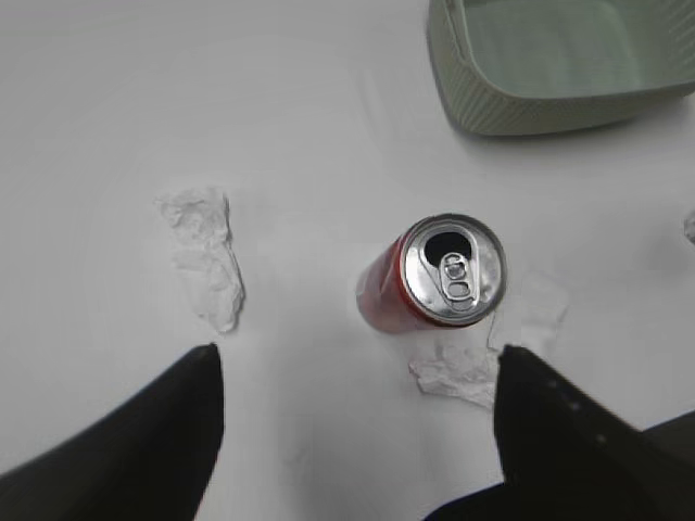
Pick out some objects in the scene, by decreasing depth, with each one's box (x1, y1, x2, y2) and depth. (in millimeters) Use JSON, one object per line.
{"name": "green plastic basket", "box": [428, 0, 695, 136], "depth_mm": 444}
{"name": "crumpled white tissue", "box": [155, 187, 244, 333], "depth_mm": 360}
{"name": "crumpled white tissue", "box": [409, 272, 569, 409], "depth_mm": 355}
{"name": "red soda can", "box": [356, 214, 507, 333], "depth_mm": 254}

